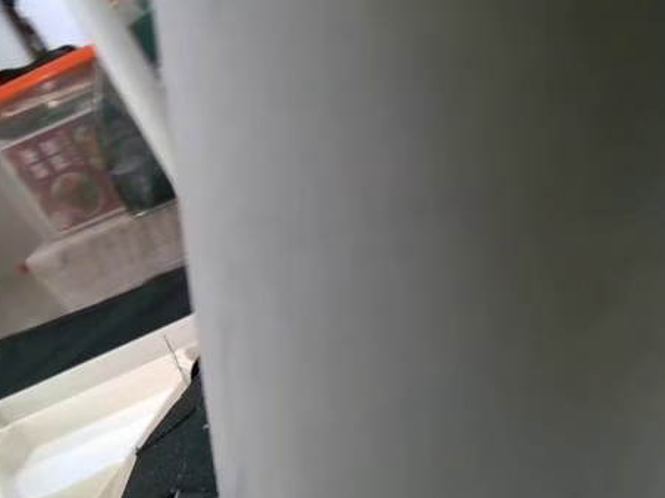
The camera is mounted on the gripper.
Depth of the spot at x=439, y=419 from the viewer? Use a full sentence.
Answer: The spot at x=439, y=419 has a depth from the camera of 5 centimeters.
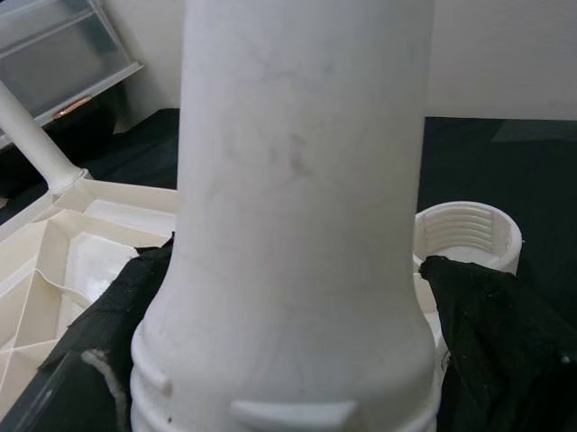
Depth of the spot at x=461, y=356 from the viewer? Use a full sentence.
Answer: The spot at x=461, y=356 has a depth from the camera of 8 centimeters.
